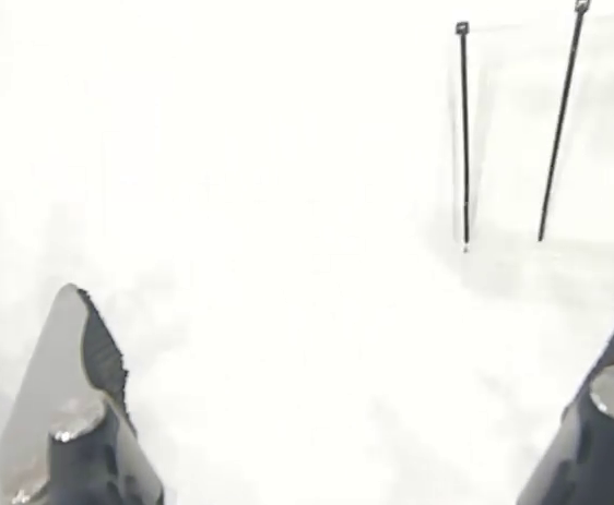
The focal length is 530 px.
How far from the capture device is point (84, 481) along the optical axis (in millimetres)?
72

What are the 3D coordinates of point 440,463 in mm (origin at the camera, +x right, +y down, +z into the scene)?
(73, 111, 250)

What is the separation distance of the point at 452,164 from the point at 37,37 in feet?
1.136

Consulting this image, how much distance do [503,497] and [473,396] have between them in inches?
2.05

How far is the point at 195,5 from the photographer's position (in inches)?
12.47

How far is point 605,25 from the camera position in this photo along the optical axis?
0.199 m

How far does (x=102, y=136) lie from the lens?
0.376 m

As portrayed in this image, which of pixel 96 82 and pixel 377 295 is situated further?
pixel 96 82

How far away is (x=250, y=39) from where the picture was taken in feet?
0.974

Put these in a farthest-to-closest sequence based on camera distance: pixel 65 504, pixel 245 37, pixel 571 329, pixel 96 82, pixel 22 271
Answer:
pixel 22 271 > pixel 96 82 > pixel 245 37 > pixel 571 329 > pixel 65 504

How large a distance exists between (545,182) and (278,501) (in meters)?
0.247

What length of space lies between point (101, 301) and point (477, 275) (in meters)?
0.286

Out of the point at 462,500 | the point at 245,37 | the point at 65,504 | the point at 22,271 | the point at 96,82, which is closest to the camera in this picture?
the point at 65,504

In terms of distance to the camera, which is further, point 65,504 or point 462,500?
point 462,500

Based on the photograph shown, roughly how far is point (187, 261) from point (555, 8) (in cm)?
25.4

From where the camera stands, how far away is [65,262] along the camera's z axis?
41.1cm

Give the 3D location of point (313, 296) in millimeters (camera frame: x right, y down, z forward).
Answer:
(7, 25, 287)

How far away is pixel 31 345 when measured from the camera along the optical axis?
0.447m

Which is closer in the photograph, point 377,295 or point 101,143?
point 377,295

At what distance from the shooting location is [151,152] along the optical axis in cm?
35.0

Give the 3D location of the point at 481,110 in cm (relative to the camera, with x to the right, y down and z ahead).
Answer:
(8.6, -6.7, 22.9)

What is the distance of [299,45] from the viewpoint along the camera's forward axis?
0.916 ft

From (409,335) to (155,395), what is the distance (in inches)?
8.06
